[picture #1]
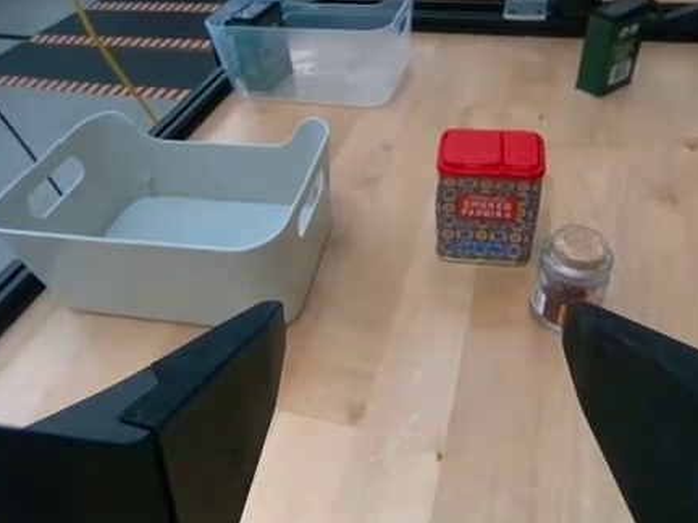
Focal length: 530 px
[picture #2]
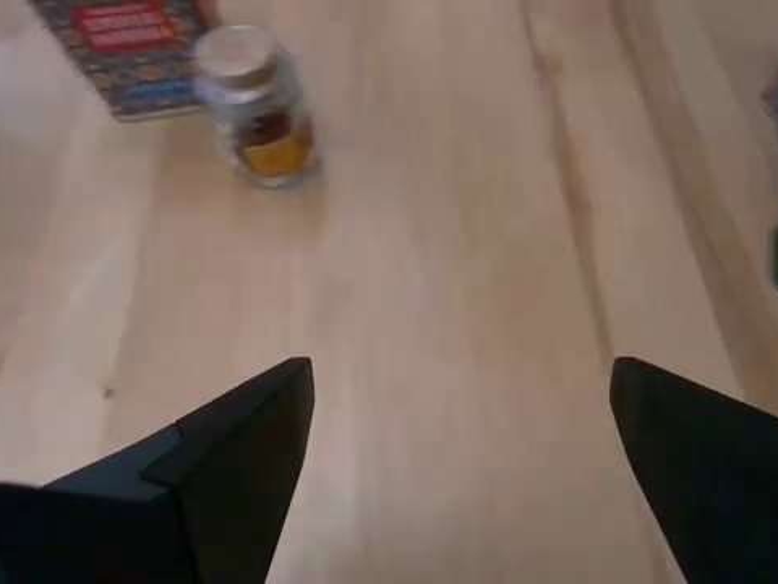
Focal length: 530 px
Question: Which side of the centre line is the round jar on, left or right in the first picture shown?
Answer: right

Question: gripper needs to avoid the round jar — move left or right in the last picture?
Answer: right

